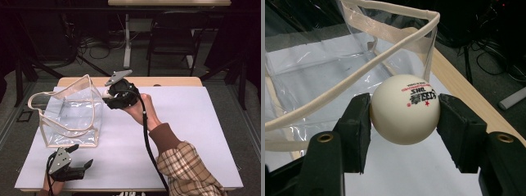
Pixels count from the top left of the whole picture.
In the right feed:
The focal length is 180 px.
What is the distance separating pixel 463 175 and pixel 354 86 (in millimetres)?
267

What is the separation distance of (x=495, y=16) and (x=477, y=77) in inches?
24.97

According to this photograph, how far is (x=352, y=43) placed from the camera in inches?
17.53

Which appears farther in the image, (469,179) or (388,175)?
(469,179)

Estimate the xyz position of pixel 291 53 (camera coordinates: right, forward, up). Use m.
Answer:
(-0.233, 0.388, 0.099)

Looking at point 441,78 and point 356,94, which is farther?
point 441,78

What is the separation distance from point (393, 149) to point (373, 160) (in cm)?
4.1

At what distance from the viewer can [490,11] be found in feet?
5.176

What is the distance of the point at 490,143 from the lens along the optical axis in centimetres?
6.6

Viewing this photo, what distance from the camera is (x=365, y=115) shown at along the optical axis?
0.083 metres

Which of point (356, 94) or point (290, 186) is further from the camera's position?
point (356, 94)

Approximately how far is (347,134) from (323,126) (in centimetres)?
26.8

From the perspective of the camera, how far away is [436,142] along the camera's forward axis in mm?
341

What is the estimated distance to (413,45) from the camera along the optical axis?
0.255m

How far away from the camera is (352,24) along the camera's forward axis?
11.69 inches

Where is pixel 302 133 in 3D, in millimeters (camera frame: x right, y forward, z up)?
(-158, 297, -60)

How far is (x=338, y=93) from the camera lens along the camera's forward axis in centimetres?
14.6

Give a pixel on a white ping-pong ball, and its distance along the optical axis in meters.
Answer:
(405, 110), 0.080 meters
